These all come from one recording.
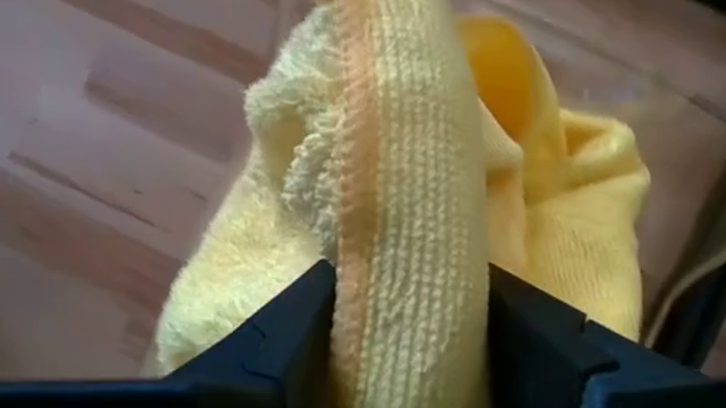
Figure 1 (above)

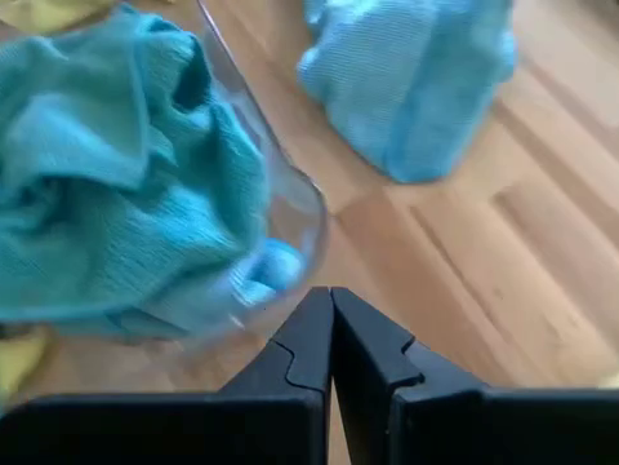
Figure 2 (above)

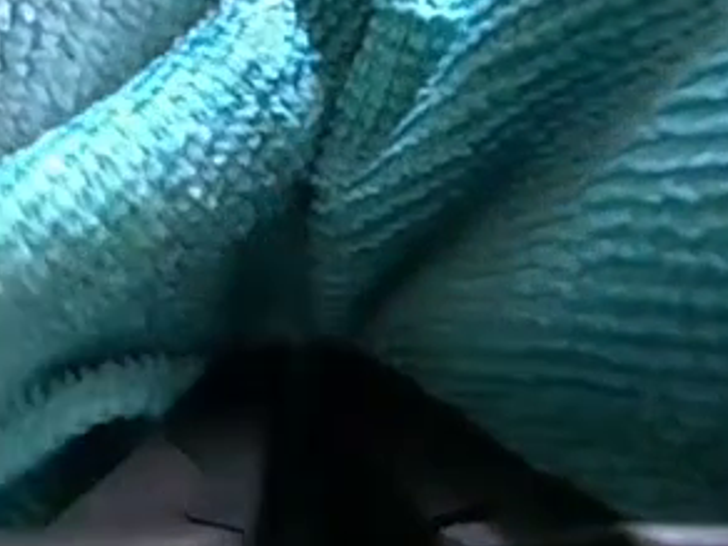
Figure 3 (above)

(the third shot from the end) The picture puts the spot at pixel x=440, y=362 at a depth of 0.079 m.
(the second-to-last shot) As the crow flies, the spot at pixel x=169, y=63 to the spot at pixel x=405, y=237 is 0.166 m.
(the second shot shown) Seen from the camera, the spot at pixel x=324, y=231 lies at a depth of 0.267 m.
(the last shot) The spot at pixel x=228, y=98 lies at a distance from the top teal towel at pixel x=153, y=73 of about 0.011 m.
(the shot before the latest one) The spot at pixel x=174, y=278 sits 0.209 m from the camera.
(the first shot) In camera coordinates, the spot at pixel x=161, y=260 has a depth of 0.264 m.
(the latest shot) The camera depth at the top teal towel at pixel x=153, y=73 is 0.085 m.
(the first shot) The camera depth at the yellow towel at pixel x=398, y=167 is 0.085 m.
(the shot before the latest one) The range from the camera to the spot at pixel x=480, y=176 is 0.277 m.
